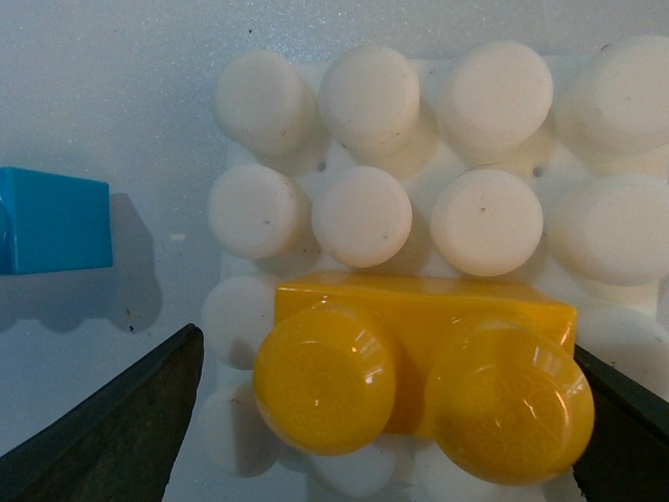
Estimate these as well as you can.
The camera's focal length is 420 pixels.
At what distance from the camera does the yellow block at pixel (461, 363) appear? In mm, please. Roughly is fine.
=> 68 millimetres
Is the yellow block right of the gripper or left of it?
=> Right
